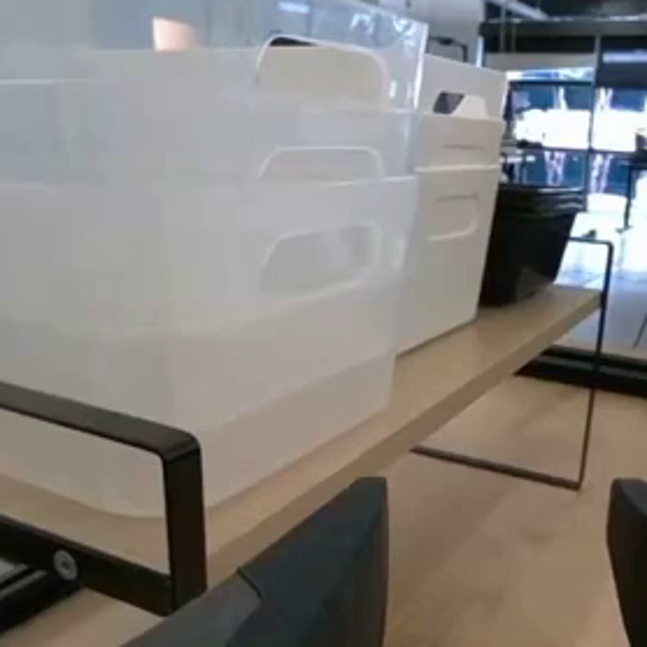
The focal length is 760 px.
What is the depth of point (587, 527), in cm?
50.1
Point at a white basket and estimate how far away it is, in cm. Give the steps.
Pixel: (457, 189)
Endpoints: (435, 336), (459, 168)
Size in the image = sqrt((459 - 435)**2 + (336 - 168)**2) = 170 px
Actual size ~ 8.0 cm
Depth = focal length * actual size / size in the image = 760 * 8.0 / 170 = 35.8 cm
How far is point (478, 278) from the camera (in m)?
0.394
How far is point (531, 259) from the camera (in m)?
0.431
